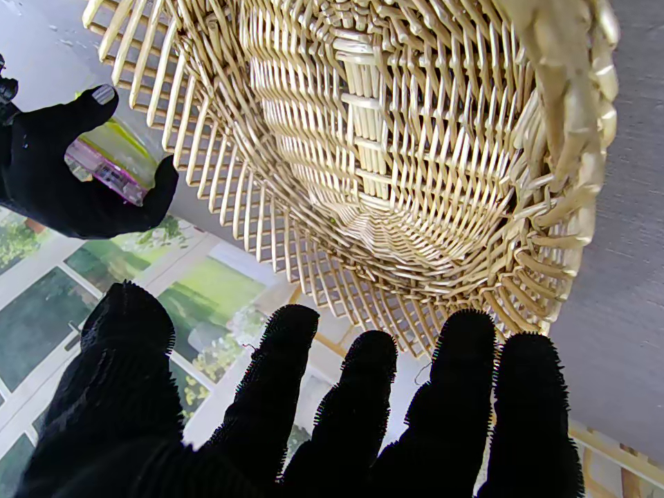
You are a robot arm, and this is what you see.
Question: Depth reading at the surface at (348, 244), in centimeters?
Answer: approx. 31.9 centimeters

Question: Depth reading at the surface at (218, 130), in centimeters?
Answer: approx. 24.1 centimeters

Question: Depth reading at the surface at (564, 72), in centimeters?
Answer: approx. 7.5 centimeters

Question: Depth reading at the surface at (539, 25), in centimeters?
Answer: approx. 7.4 centimeters

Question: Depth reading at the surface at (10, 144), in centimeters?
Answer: approx. 25.5 centimeters

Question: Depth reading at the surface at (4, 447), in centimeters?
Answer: approx. 52.0 centimeters

